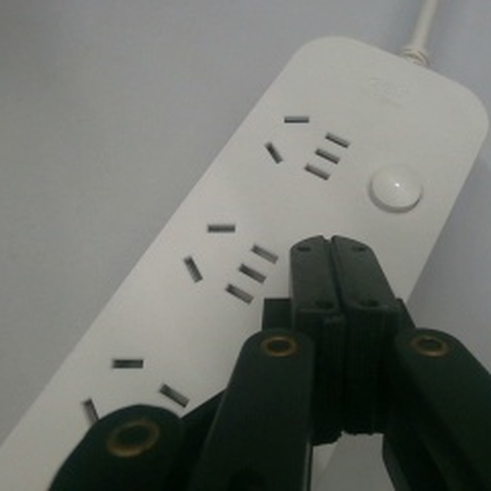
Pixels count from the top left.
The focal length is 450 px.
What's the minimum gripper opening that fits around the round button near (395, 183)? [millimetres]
14 millimeters
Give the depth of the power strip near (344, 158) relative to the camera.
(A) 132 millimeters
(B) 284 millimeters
A
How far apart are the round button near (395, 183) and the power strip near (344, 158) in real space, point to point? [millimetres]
17 millimeters
